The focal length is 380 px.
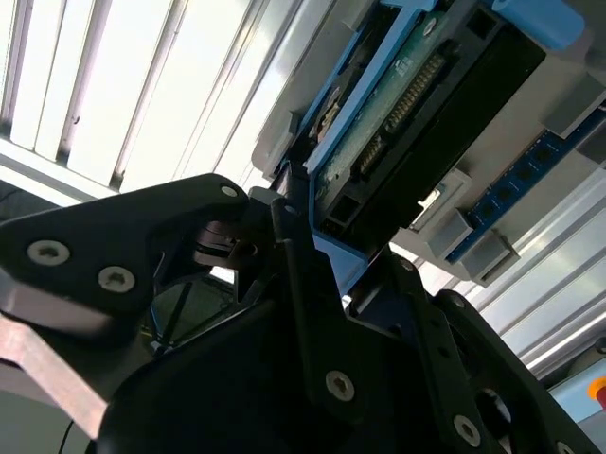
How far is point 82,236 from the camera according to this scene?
0.072m

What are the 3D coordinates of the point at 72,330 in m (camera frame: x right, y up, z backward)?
(-0.038, -0.018, -0.063)

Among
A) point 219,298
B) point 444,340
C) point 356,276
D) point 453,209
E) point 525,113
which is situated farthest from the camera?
point 219,298

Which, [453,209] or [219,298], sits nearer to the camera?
[453,209]

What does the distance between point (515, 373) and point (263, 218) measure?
80 millimetres

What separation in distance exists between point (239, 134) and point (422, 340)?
20.8cm

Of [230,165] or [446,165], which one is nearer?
[446,165]

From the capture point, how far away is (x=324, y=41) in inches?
8.73

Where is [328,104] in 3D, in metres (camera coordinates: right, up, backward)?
(0.014, 0.062, -0.191)

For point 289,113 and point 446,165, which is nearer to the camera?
point 446,165

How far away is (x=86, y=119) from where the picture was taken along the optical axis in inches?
10.16

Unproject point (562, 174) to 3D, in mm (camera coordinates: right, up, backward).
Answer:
(181, 35, -257)

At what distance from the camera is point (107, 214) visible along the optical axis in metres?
0.080

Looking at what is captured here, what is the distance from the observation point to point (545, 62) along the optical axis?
218 mm

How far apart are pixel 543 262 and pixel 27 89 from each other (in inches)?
16.03

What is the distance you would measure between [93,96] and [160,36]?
6.4 cm

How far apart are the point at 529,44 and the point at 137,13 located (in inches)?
8.62

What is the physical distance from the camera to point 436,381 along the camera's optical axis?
7.6 cm

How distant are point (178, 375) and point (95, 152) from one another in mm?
259

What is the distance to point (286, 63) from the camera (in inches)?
9.23

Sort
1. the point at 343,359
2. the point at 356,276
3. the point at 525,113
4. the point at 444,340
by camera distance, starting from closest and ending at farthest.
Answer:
1. the point at 343,359
2. the point at 444,340
3. the point at 356,276
4. the point at 525,113

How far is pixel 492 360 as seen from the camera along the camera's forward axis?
102 millimetres

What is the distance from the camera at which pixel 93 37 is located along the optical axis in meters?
0.230
